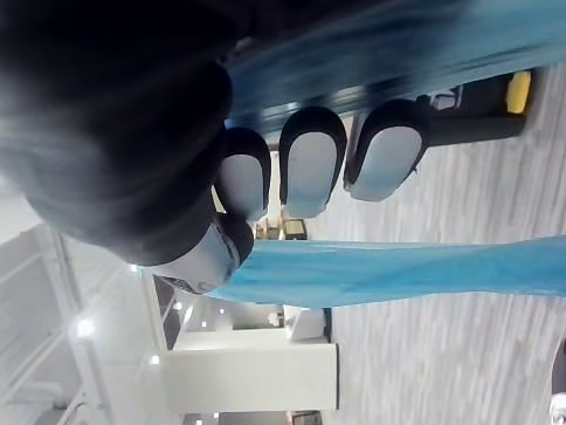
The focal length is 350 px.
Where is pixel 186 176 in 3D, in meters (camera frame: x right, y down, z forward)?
(-0.019, -0.007, 0.071)

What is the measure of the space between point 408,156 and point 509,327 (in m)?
1.49

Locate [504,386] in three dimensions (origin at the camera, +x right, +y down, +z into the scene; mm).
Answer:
(817, 646, 1334)

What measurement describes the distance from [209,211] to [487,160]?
62.05 inches

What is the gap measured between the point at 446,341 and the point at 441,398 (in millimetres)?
324

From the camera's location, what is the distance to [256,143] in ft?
0.32

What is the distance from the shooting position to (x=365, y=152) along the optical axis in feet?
0.36

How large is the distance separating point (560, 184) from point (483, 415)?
38.85 inches

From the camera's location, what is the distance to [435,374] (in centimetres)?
189.5

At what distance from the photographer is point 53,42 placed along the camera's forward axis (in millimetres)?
45

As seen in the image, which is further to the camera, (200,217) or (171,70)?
(200,217)

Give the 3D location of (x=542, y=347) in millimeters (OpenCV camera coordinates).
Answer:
(811, 424, 1149)

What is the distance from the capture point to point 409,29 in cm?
7.8

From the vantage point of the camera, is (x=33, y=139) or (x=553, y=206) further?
(x=553, y=206)

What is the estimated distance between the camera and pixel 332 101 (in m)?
0.10

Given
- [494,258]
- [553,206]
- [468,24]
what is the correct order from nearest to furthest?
1. [468,24]
2. [494,258]
3. [553,206]

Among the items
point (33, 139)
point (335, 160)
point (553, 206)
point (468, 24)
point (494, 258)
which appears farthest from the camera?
point (553, 206)

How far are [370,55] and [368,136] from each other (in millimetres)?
24

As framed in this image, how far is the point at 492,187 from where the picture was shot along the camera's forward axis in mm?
1404

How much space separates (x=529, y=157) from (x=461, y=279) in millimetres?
1275

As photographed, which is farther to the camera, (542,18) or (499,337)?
(499,337)

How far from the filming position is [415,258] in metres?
0.17

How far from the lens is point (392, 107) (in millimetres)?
103
